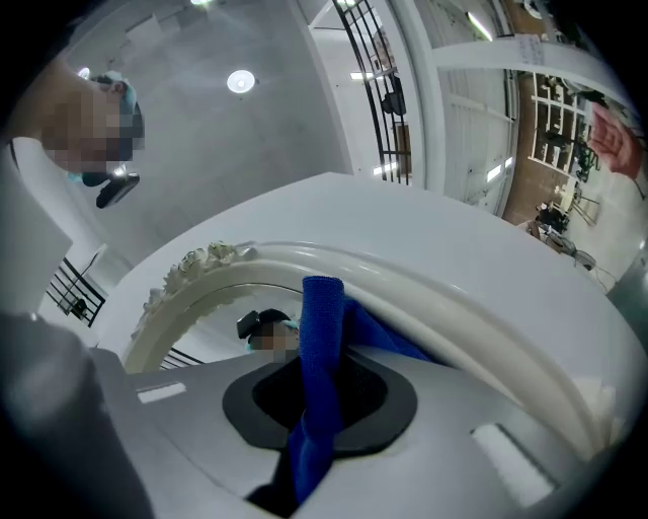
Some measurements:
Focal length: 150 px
Operator: What is the Euclidean distance between pixel (336, 362) and pixel (325, 260)?
(A) 9cm (B) 16cm (C) 29cm
Robot: (A) 9cm
Operator: please estimate depth for pixel (325, 260)
(A) 14cm (B) 26cm (C) 8cm (D) 48cm
Robot: (A) 14cm
Operator: Which is the more distant of pixel (350, 184) and pixel (230, 289)?
(A) pixel (350, 184) (B) pixel (230, 289)
Robot: (A) pixel (350, 184)
Operator: Depth reading at pixel (336, 362)?
(A) 8cm (B) 5cm
Robot: (A) 8cm
Operator: How much distance separates the camera from pixel (257, 361)?
(A) 16cm (B) 10cm (C) 24cm (D) 7cm
Robot: (D) 7cm
Operator: Check: pixel (246, 287) nearer than 40cm to camera?
(A) Yes (B) No
Robot: (A) Yes
Operator: Give the depth of pixel (290, 303) relative to the camera.
(A) 17cm (B) 9cm
Robot: (A) 17cm
